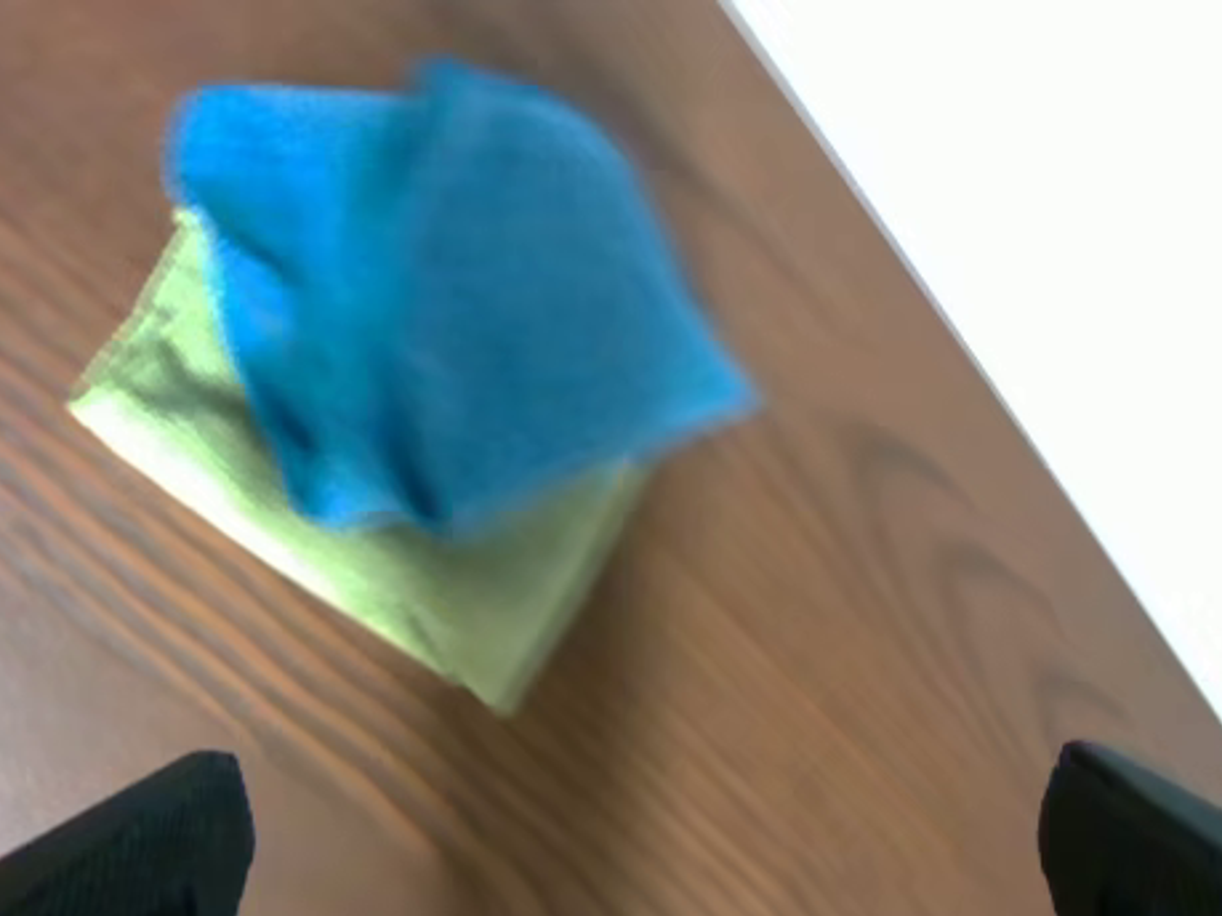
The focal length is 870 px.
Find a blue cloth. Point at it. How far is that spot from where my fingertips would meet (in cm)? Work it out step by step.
Where the fingertips would meet: pixel (621, 786), depth: about 9.5 cm
Blue cloth: pixel (477, 355), depth: about 28.2 cm
Forward = object depth - fingertip depth = 28.2 - 9.5 = 18.7 cm
Right of the fingertips: about -4.9 cm
Down from the fingertips: about -7.4 cm
Total distance = sqrt(forward^2 + right^2 + down^2) = sqrt(18.7^2 + (-4.9)^2 + (-7.4)^2) = 20.7 cm
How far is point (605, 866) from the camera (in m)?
0.337
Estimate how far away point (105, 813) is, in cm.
7.8
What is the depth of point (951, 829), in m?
0.452
